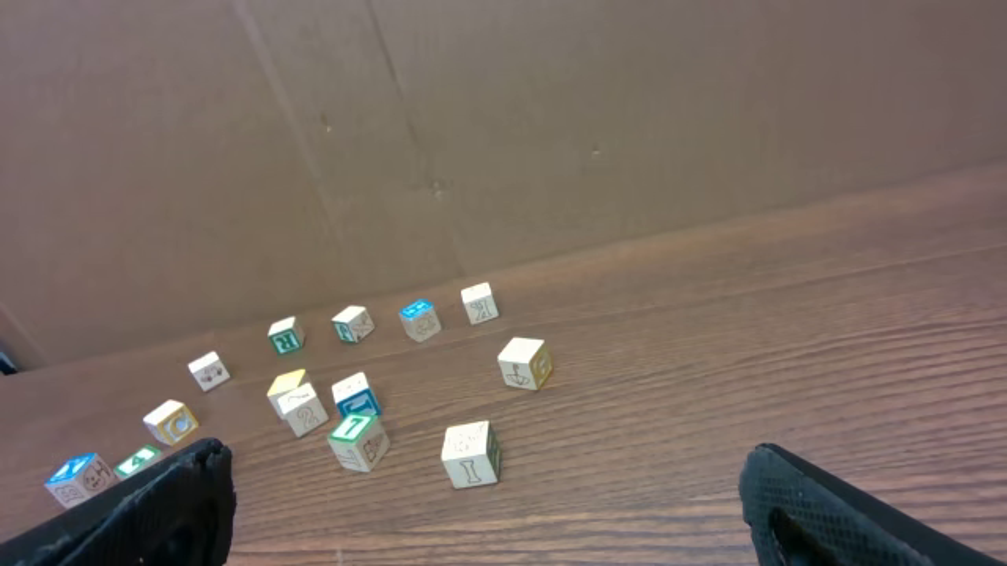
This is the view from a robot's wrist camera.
The estimated depth of the white block near (469, 453) from the camera is 32.6 cm.
The true width of the white block near (469, 453) is 3.8 cm.
